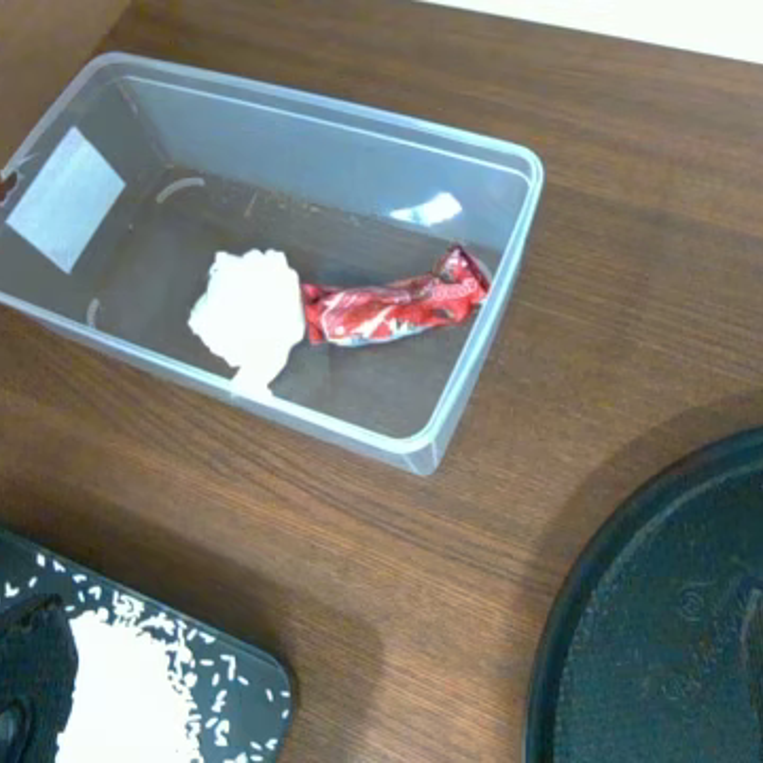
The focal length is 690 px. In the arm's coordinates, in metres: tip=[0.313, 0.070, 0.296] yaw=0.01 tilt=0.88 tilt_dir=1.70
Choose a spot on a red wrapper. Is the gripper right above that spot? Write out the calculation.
Red wrapper: pixel (365, 314)
Going straight down, the gripper lands at: (486, 670)
Error right in the image: about -0.068 m
Error up in the image: about 0.205 m
Image right, in the arm's axes = (cos(yaw), sin(yaw)) = (cos(0.01), sin(0.01)) = (1.000, 0.010)
Image up, in the arm's axes = (-sin(yaw), cos(yaw)) = (-0.010, 1.000)
Move = error right * image right + error up * image up = -0.068 * (1.000, 0.010) + 0.205 * (-0.010, 1.000) = (-0.070, 0.204) m
New position = tip + move = (0.313, 0.070) + (-0.070, 0.204) = (0.243, 0.274) m
Distance to move = sqrt((-0.070)^2 + 0.204^2) = 0.216 m
Lined up (within 0.02 m)? 0.216 >= 0.02, so no
